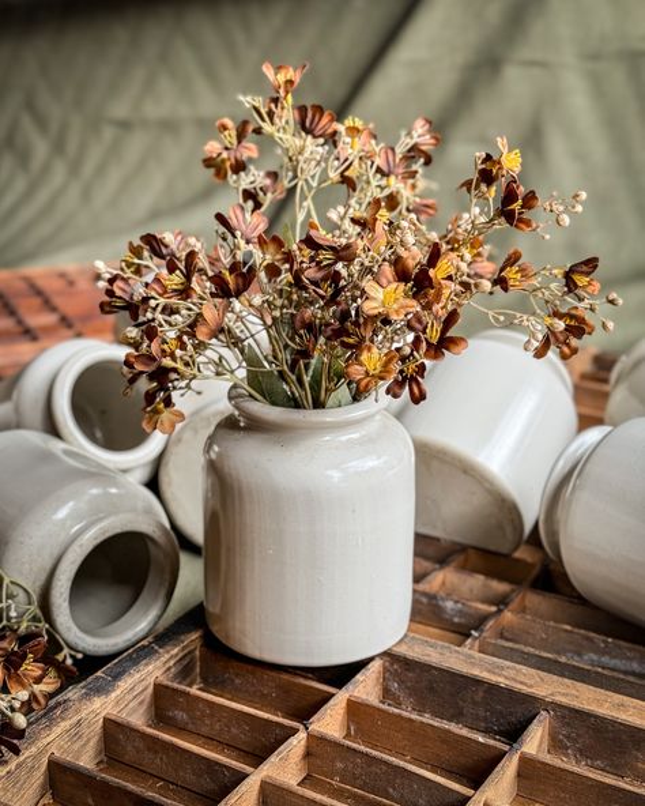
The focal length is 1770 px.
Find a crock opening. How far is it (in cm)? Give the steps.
Location: (110, 584)
Edge pixels: (89, 633), (136, 533)
Apparent span = sqrt((136 - 89)**2 + (633 - 533)**2) = 110 px
Physical span ~ 5.6 cm
Distance from the camera = focal length * physical span / apparent span = 1770 * 5.6 / 110 = 90.1 cm
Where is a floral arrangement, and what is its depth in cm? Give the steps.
Location: (338, 267)
Edge pixels: (105, 300), (595, 259)
Apparent span = sqrt((595 - 105)**2 + (300 - 259)**2) = 492 px
Physical span ~ 20.6 cm
Distance from the camera = focal length * physical span / apparent span = 1770 * 20.6 / 492 = 74.1 cm
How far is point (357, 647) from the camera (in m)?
0.79
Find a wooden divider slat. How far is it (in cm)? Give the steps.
Location: (172, 759)
Edge pixels: (104, 733), (238, 783)
Apparent span = sqrt((238 - 104)**2 + (783 - 733)**2) = 143 px
Physical span ~ 6.1 cm
Distance from the camera = focal length * physical span / apparent span = 1770 * 6.1 / 143 = 75.5 cm
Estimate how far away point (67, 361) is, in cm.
96.1
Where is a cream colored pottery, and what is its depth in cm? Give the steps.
Location: (308, 533)
Edge pixels: (308, 413), (310, 663)
Apparent span = sqrt((310 - 308)**2 + (663 - 413)**2) = 250 px
Physical span ~ 11.0 cm
Distance from the camera = focal length * physical span / apparent span = 1770 * 11.0 / 250 = 77.9 cm
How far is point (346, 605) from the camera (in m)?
0.78
